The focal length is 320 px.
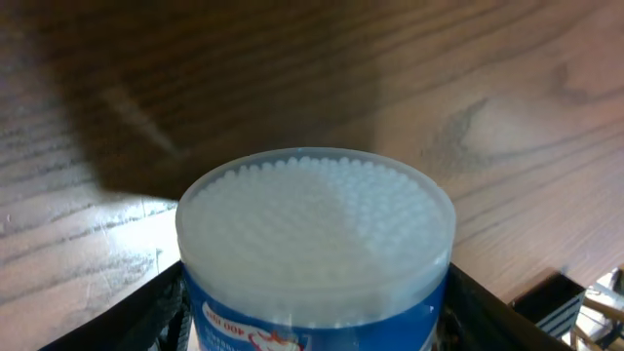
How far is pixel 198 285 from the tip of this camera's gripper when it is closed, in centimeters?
3.3

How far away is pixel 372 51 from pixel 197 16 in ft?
0.210

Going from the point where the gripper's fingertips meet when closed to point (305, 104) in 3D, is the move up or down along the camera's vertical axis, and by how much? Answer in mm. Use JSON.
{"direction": "up", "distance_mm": 61}

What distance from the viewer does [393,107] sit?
13.5 cm

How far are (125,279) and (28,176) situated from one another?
0.049 m

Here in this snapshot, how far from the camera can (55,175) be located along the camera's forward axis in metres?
0.097

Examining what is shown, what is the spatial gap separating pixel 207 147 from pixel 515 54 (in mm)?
149

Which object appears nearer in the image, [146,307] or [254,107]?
[146,307]

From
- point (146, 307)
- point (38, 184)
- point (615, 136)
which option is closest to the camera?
point (146, 307)

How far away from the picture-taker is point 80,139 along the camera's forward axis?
0.095 m

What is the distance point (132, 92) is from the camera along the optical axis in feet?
0.314

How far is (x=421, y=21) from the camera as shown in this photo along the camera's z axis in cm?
12.4

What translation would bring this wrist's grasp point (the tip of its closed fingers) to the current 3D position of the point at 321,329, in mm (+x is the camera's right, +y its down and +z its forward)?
(3, -1, -26)

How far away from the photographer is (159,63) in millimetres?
95

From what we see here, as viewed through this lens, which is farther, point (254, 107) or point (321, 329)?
point (254, 107)

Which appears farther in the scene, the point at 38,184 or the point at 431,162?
the point at 431,162

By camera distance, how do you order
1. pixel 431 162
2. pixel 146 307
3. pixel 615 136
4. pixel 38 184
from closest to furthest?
1. pixel 146 307
2. pixel 38 184
3. pixel 431 162
4. pixel 615 136

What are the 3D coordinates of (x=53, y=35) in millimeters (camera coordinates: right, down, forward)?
(-68, -37, 83)

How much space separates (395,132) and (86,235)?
4.96 inches

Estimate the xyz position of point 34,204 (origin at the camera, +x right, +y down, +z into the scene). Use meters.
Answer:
(-0.086, 0.009, 0.098)

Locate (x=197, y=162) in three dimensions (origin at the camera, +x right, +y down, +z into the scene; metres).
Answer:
(-0.040, -0.004, 0.112)

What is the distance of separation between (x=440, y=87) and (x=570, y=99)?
101mm

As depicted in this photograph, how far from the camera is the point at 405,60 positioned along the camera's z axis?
12.8 centimetres

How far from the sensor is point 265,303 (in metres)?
0.070

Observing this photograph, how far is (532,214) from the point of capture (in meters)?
0.216

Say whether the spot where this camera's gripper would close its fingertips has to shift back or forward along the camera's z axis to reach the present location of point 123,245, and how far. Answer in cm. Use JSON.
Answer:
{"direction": "forward", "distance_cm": 1.9}

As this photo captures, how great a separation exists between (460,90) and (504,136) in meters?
0.048
